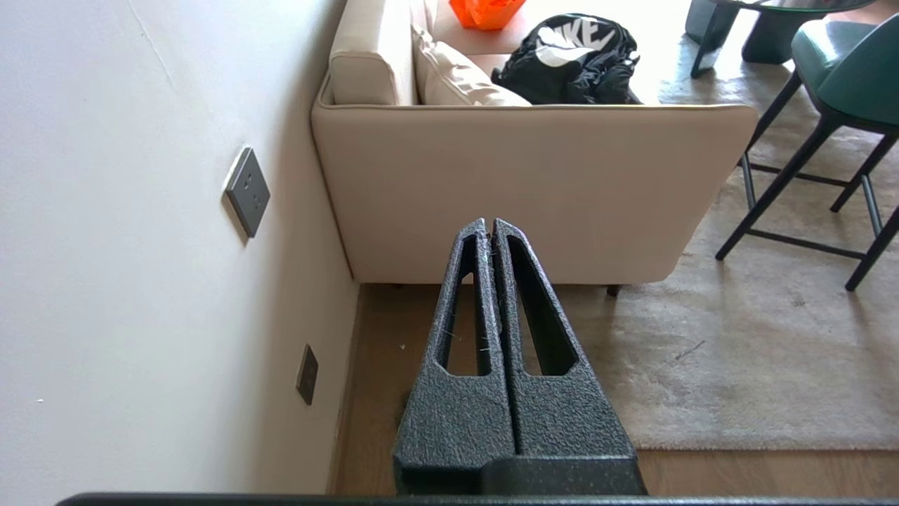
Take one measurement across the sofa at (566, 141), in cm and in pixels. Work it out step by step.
Physical size ≈ 82.7 cm
Opposite edges: (316, 141), (746, 142)
Size in pixels = √((746 - 316)² + (142 - 141)²) = 430 px
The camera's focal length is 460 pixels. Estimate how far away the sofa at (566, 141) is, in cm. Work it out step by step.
Depth = focal length × physical size / size in pixels = 460 × 82.7 / 430 = 88.5 cm
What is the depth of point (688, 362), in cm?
124.2
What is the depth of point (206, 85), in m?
0.496
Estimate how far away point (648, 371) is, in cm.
122.5
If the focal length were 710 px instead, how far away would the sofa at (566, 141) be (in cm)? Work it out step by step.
Depth = focal length × physical size / size in pixels = 710 × 82.7 / 430 = 136.6 cm
